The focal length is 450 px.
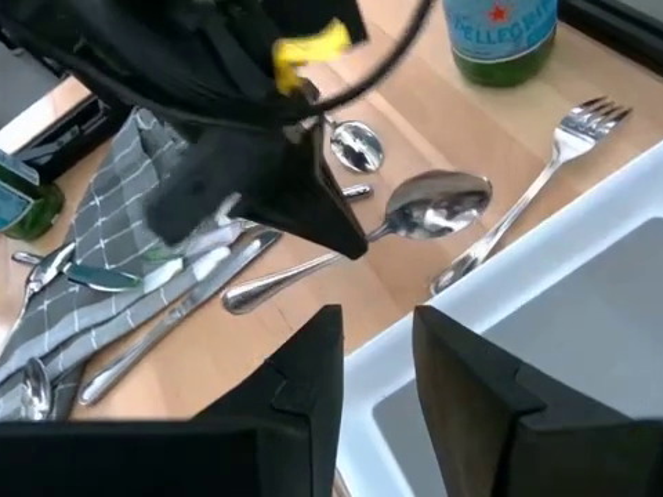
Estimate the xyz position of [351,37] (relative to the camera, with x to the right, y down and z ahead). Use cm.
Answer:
(0.9, -9.6, 20.4)

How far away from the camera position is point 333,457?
79mm

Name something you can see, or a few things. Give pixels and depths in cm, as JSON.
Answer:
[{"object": "fork", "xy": [573, 137], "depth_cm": 29.2}]

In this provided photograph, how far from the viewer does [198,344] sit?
36.0cm

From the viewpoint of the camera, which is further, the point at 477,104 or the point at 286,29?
the point at 477,104

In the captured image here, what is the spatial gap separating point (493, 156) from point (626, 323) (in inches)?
5.71

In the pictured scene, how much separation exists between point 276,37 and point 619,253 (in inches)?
8.91

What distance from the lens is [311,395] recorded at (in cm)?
6.2

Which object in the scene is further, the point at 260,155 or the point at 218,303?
the point at 218,303

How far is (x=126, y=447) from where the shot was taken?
3.5 cm

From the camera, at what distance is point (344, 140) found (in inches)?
15.29

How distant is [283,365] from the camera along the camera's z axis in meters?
0.07

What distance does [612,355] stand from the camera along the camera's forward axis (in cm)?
24.1

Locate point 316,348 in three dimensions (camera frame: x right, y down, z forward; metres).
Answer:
(-0.002, 0.017, 0.077)

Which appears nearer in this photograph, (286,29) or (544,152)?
(286,29)

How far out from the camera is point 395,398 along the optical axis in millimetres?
278

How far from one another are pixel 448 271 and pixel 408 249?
0.113 feet

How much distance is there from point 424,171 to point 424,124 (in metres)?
0.05
